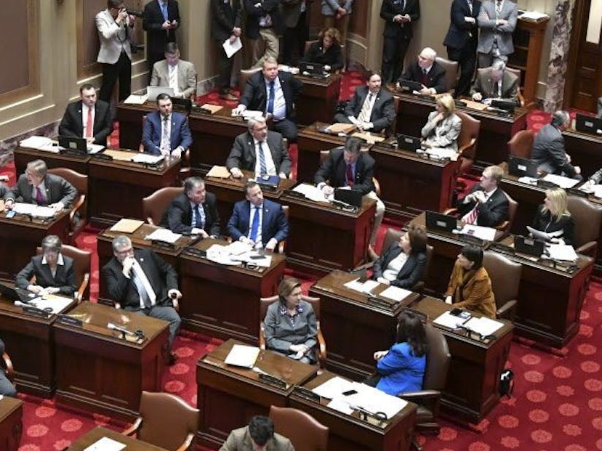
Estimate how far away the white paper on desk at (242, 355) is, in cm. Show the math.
Edges: (227, 353), (256, 359)
Physical size ≈ 21.3 cm
Size in pixels = √((256 − 227)² + (359 − 353)²) = 30 px
Focal length ≈ 1240 px
Depth = focal length × physical size / size in pixels = 1240 × 21.3 / 30 = 880.4 cm
